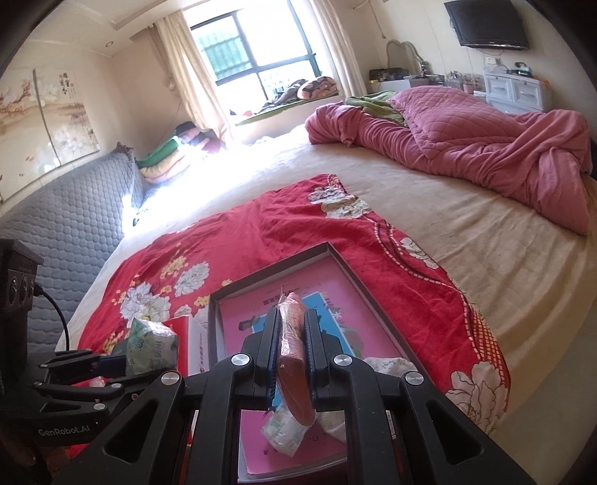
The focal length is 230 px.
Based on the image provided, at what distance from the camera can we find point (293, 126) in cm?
263.5

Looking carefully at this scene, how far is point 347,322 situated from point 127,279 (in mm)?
697

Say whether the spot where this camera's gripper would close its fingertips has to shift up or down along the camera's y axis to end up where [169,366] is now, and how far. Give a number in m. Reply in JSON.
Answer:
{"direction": "down", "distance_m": 0.041}

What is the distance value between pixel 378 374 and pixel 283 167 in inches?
37.60

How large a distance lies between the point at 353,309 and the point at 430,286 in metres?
0.112

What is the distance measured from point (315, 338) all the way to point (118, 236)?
4.808ft

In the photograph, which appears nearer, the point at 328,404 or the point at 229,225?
the point at 328,404

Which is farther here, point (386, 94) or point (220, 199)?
point (386, 94)

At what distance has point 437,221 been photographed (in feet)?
1.223

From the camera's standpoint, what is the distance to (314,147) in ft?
3.444

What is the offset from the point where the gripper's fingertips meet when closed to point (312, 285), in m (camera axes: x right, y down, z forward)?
(0.027, 0.010, 0.229)

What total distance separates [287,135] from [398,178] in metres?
1.285

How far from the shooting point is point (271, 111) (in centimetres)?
254.0

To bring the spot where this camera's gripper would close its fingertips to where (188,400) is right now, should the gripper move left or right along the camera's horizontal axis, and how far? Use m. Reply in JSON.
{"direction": "left", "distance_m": 0.038}

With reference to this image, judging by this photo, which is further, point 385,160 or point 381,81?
point 381,81

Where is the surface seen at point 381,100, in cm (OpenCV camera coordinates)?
(42.8, -75.7, 88.0)

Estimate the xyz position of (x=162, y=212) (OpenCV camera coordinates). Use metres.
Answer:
(-0.720, -0.235, 1.099)

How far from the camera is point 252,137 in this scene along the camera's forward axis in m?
2.612

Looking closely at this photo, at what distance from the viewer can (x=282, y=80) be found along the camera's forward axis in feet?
9.206

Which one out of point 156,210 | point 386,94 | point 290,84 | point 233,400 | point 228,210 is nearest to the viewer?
point 233,400

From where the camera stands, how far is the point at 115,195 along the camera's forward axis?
3.843ft

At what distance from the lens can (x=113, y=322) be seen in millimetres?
471

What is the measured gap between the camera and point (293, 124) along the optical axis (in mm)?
2618

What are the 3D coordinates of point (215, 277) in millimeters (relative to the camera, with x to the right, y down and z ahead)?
(-168, 46, 473)

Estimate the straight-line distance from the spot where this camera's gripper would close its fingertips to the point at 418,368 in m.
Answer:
0.157

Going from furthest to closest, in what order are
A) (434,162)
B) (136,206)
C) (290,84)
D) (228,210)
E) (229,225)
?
(290,84)
(136,206)
(228,210)
(229,225)
(434,162)

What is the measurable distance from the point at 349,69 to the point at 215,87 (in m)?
1.639
